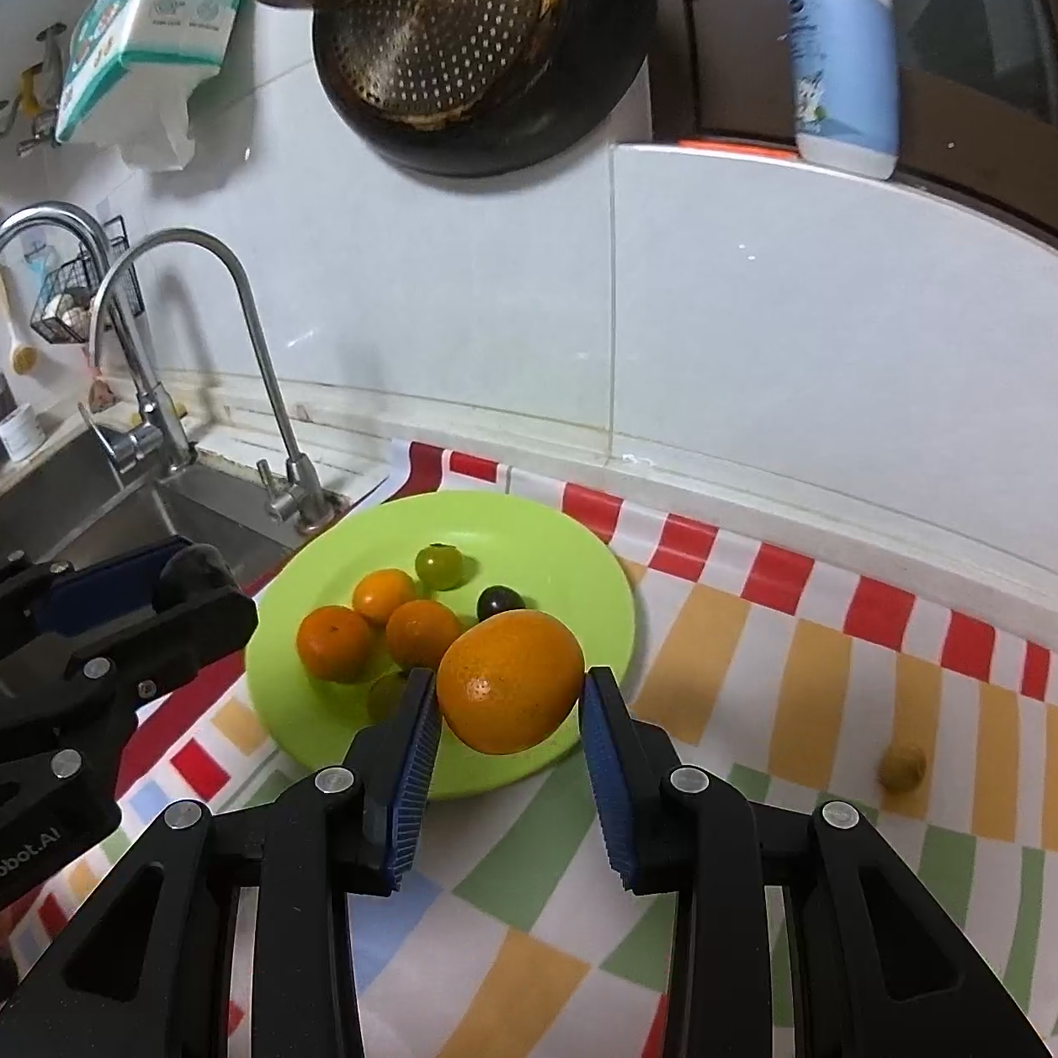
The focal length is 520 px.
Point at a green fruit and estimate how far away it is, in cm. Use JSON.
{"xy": [440, 565], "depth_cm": 29.9}
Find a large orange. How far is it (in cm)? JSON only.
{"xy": [509, 680], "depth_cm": 10.9}
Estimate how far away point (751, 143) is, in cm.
21.4
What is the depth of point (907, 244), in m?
0.164
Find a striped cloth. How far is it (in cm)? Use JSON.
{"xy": [840, 638], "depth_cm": 25.9}
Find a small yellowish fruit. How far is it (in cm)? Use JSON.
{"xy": [901, 767], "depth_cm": 17.6}
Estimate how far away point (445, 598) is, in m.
0.305
